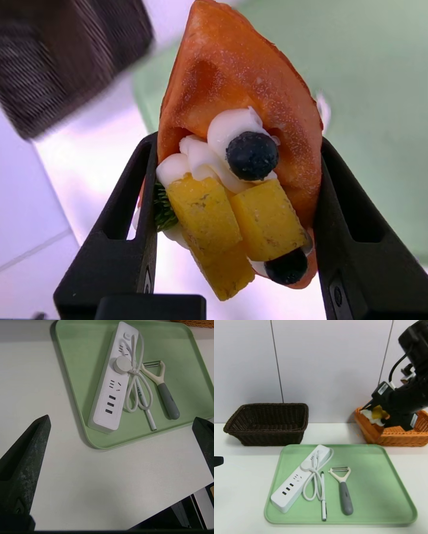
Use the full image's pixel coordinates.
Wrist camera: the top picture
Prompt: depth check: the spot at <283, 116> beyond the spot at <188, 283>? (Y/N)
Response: N

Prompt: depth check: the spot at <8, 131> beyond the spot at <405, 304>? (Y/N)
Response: Y

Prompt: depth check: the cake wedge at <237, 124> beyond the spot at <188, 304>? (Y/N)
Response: Y

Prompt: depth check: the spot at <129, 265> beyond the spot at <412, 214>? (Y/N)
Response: N

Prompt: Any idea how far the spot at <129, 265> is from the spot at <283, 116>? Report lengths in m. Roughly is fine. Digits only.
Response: 0.06

